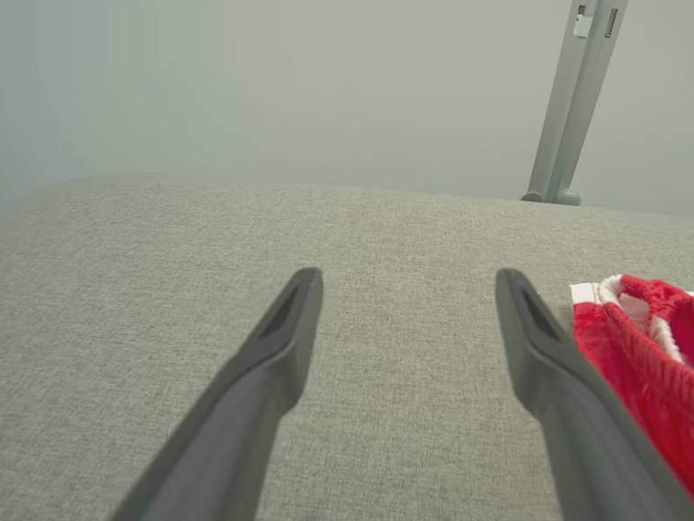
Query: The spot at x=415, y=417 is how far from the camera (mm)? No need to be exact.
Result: 188 millimeters.
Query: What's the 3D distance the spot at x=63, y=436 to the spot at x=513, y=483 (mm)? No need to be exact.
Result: 184 millimeters.
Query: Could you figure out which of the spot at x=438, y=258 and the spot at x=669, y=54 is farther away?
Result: The spot at x=669, y=54.
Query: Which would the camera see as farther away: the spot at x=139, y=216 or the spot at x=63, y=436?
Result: The spot at x=139, y=216.
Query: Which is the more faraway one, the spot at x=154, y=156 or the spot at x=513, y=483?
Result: The spot at x=154, y=156.
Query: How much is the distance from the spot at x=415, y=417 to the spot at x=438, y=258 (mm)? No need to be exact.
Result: 123 millimeters.
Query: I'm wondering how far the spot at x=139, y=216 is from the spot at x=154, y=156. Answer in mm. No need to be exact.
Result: 457 millimeters.
